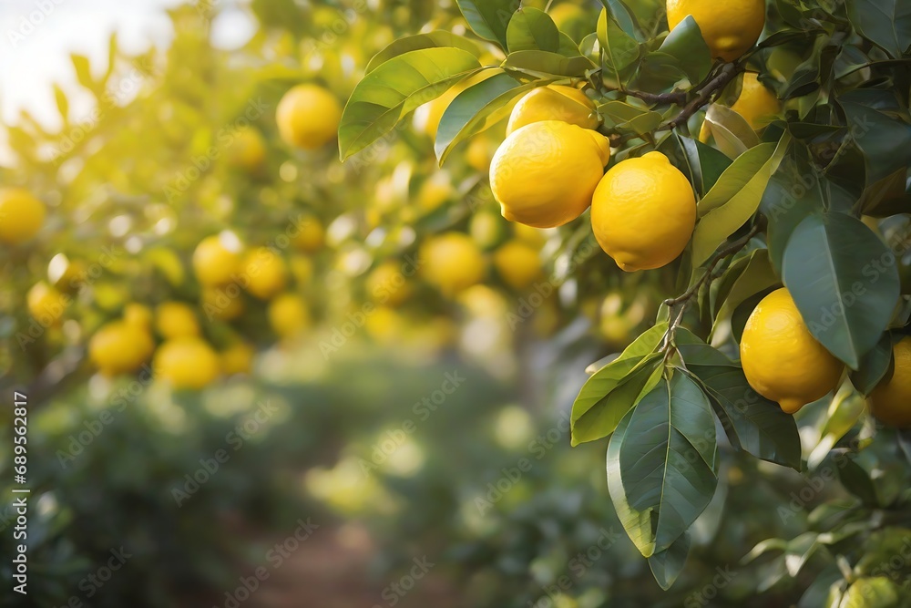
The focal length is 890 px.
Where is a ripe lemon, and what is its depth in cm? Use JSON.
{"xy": [786, 355], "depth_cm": 52.7}
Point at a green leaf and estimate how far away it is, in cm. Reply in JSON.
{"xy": [670, 457], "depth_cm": 53.1}
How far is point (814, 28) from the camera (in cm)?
58.7
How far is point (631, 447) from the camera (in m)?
0.530
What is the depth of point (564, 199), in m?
0.549
